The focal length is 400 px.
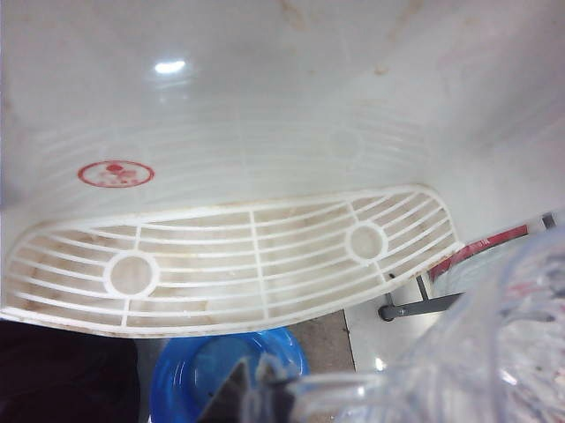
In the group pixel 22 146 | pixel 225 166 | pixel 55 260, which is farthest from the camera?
pixel 55 260

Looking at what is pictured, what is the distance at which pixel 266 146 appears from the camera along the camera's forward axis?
5.89 inches

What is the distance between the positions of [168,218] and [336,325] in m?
0.64

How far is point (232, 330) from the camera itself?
196mm

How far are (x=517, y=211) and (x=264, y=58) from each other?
0.14 meters

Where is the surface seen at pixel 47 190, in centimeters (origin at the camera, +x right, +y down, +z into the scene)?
(-9.4, -0.8, 15.6)

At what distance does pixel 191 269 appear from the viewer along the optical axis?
200 millimetres

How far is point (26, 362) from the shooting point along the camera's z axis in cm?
38.5

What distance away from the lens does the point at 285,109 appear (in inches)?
4.96

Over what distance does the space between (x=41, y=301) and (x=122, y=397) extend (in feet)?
1.45

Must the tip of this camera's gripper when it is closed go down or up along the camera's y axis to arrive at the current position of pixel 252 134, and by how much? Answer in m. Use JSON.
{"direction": "up", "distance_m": 0.065}

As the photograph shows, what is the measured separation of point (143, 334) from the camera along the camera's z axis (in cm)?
18.8

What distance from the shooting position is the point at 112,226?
0.645 feet

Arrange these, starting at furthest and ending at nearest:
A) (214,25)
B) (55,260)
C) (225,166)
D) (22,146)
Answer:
(55,260) > (225,166) > (22,146) > (214,25)

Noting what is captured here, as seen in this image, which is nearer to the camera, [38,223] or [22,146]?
[22,146]

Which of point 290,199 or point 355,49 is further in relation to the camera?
point 290,199

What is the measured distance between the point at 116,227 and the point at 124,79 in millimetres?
113

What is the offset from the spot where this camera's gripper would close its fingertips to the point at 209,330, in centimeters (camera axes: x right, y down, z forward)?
(-3.0, 1.9, 10.0)

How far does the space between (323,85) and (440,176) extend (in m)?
0.12

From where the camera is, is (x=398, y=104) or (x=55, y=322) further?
(x=55, y=322)

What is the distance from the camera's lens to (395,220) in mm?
224

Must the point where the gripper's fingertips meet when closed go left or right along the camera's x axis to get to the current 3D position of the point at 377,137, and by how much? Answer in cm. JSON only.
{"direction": "right", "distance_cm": 4.4}

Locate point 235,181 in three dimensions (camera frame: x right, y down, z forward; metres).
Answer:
(-0.025, -0.014, 0.181)

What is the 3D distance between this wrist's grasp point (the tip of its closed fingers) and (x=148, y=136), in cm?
8.0

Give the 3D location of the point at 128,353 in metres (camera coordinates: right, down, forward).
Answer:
(-0.229, 0.201, 0.572)

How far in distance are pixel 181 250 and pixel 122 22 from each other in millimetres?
133

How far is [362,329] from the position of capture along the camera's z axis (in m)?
0.79
